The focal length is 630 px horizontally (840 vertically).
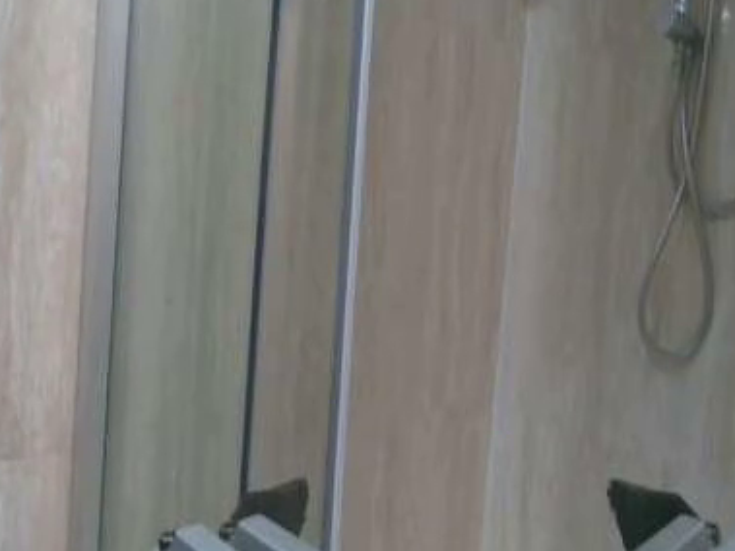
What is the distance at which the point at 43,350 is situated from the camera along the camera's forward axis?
86.0 cm

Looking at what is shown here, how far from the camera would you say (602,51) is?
4.181ft

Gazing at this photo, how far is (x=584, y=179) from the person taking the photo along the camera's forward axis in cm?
128.6

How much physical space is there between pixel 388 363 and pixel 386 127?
34.3 centimetres

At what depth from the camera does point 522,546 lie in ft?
4.435

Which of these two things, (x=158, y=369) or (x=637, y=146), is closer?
(x=158, y=369)

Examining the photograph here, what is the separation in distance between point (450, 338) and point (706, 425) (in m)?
0.517

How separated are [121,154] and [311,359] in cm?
44.4

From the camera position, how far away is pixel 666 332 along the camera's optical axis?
1.134m

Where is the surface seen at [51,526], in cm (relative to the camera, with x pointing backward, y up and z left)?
(-88.0, -25.2, 41.9)

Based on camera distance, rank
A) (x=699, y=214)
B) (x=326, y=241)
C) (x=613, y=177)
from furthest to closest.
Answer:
(x=613, y=177) → (x=699, y=214) → (x=326, y=241)

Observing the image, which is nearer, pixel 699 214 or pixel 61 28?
pixel 61 28

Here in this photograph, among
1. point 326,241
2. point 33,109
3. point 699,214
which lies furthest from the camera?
point 699,214

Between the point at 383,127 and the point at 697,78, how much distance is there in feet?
1.906

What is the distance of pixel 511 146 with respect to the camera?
1.420 meters

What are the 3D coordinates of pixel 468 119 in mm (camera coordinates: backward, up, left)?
(-1334, 248, -216)

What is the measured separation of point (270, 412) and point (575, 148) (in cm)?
94.3

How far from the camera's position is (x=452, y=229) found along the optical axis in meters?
1.330

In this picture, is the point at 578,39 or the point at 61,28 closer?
the point at 61,28

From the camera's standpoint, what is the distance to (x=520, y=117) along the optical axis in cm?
142.3

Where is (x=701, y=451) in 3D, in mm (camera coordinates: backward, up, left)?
(-1076, -236, -598)

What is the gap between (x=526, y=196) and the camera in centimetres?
139.6

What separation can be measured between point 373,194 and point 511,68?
442 millimetres
